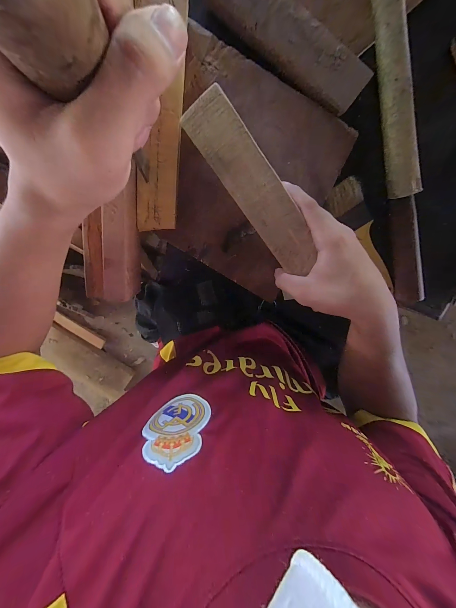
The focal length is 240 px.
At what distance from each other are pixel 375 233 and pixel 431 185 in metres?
0.122

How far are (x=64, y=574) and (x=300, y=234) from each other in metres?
0.285

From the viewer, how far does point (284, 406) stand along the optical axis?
269 mm

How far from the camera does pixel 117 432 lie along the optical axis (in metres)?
0.215

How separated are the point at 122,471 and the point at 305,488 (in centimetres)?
12.7

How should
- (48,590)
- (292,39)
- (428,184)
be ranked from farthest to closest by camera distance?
(428,184), (292,39), (48,590)

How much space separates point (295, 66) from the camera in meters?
0.236

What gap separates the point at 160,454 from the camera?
7.43 inches

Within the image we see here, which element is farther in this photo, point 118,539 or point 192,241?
point 192,241

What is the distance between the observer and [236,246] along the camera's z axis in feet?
0.982

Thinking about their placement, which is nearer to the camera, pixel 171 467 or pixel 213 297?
pixel 171 467

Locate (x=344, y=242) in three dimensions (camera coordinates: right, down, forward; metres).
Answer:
(0.109, -0.060, 0.224)

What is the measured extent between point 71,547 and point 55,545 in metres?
0.011

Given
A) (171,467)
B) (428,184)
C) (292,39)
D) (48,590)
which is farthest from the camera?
(428,184)

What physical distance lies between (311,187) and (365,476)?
28.7 cm

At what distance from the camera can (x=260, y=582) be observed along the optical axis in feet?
0.462

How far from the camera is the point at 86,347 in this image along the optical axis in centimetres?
102.3

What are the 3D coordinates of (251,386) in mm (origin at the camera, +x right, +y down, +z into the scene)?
(26, 88, 282)

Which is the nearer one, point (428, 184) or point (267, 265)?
point (267, 265)

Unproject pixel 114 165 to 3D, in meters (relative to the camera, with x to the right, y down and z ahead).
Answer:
(-0.045, -0.056, 0.090)

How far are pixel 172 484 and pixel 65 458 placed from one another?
3.38 inches

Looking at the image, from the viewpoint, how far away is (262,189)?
229mm

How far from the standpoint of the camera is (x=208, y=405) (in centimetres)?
23.4
